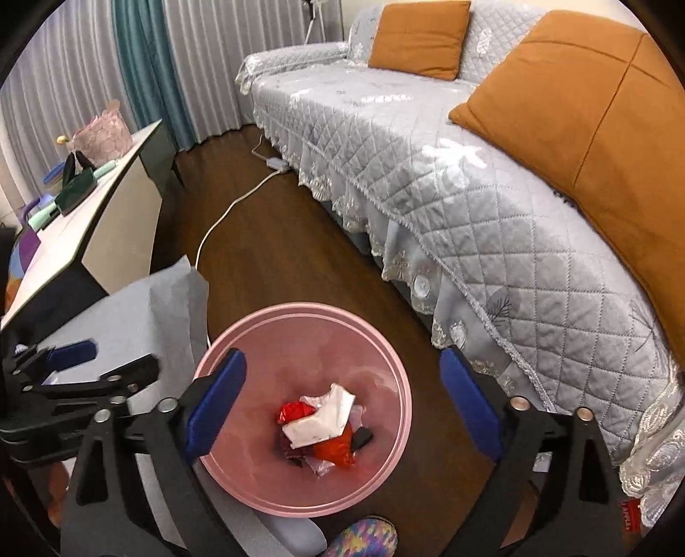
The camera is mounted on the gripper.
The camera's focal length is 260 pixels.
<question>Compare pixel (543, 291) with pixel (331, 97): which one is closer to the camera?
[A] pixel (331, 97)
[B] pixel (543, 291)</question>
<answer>[B] pixel (543, 291)</answer>
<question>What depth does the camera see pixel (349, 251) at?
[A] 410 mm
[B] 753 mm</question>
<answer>[B] 753 mm</answer>
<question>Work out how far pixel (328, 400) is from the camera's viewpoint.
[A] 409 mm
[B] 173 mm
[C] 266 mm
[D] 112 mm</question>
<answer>[A] 409 mm</answer>
